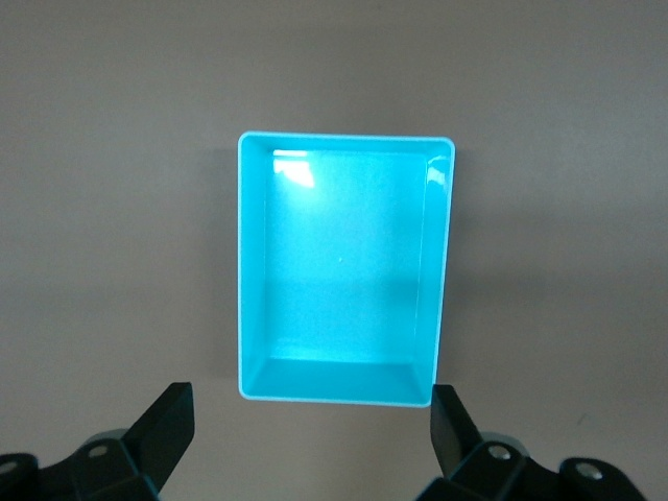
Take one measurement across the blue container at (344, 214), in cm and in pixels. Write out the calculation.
Physical span ≈ 24.3 cm
Edge pixels: (239, 265), (444, 272)
Span in pixels = √((444 - 239)² + (272 - 265)²) = 205 px
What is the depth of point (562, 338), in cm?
58.2
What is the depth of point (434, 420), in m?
0.14
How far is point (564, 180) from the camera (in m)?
0.55
